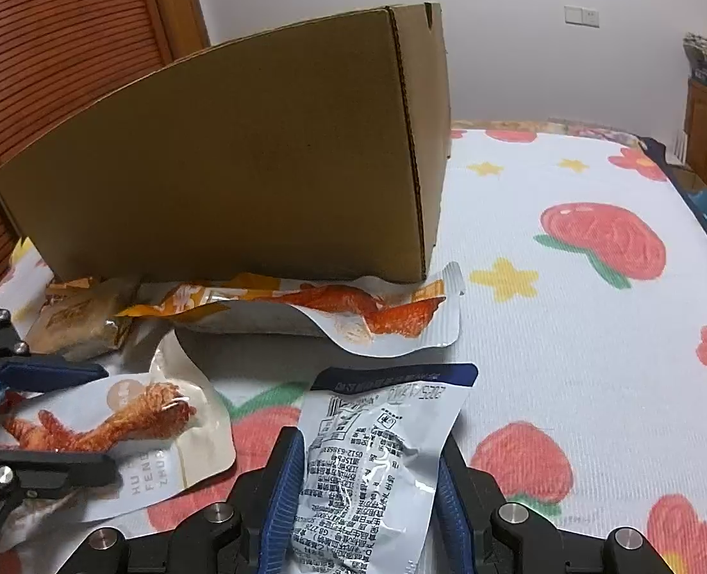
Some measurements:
[request] Estimate depth: the surface at (378, 173). A rough figure will do. Spell it out.
[reply] one hundred forty-seven millimetres
[request] How far from the camera would you say the surface at (391, 526) is? A rough figure will do. Spell it out.
[reply] eighty-five millimetres
[request] I need to know if the surface at (378, 207) is closer than 300 millimetres to the camera.
[reply] yes
